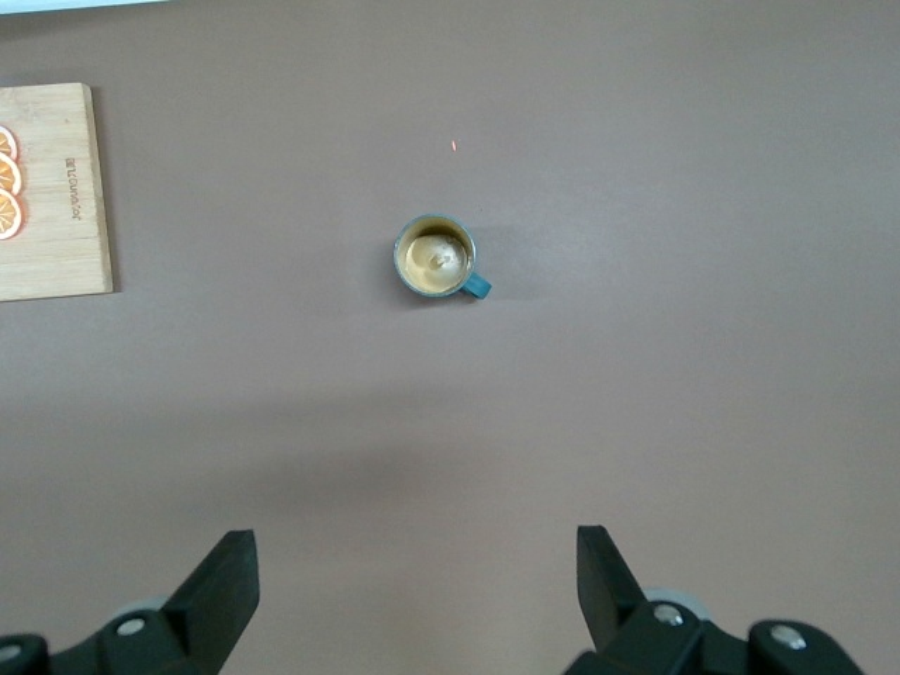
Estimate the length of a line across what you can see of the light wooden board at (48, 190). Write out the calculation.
Physical span ≈ 24.1 cm
Edges: (41, 86), (56, 295)
Apparent span = √((56 - 41)² + (295 - 86)²) = 210 px
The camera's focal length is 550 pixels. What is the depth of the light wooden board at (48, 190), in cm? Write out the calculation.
Distance from the camera = focal length · physical span / apparent span = 550 · 24.1 / 210 = 63.1 cm
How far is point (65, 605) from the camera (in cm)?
65.7
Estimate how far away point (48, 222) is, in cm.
62.6
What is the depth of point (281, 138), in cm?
63.5
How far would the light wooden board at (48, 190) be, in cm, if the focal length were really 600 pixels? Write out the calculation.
Distance from the camera = focal length · physical span / apparent span = 600 · 24.1 / 210 = 68.9 cm
